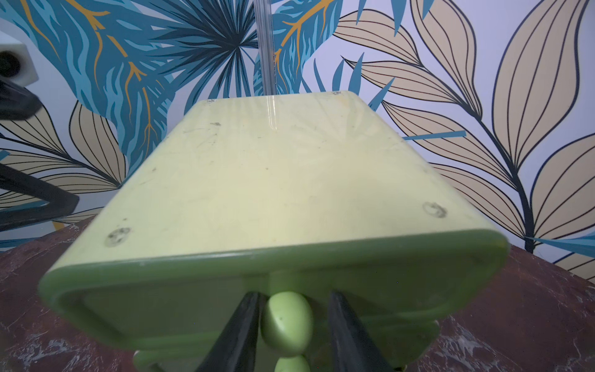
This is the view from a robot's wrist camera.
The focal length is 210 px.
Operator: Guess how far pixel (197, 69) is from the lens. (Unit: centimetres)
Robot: 52.6 cm.
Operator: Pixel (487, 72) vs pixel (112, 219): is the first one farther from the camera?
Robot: Yep.
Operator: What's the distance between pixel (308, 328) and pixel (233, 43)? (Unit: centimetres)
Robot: 64.7 cm.
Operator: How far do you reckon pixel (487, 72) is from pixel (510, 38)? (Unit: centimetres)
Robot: 4.1 cm.
